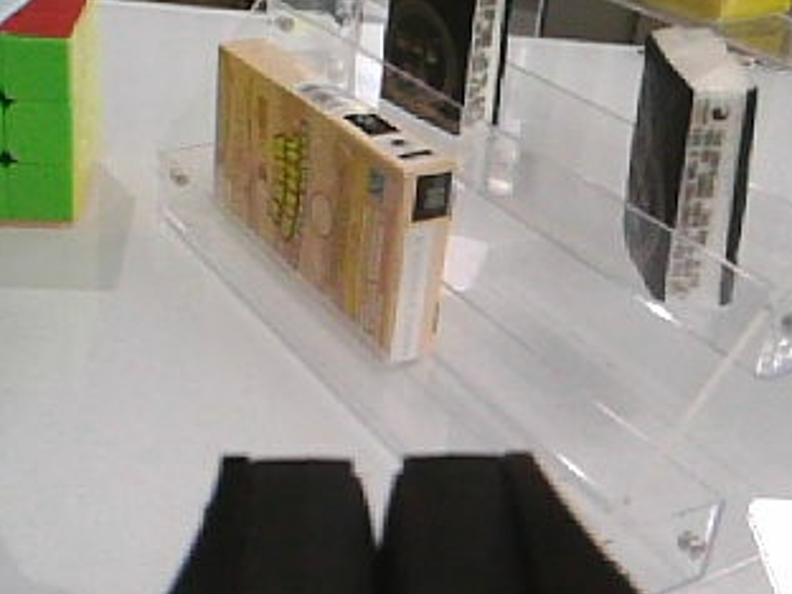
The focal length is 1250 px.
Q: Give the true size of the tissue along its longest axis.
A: 0.083 m end to end.
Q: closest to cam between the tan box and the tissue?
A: The tissue is in front.
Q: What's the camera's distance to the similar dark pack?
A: The depth is 0.499 m.
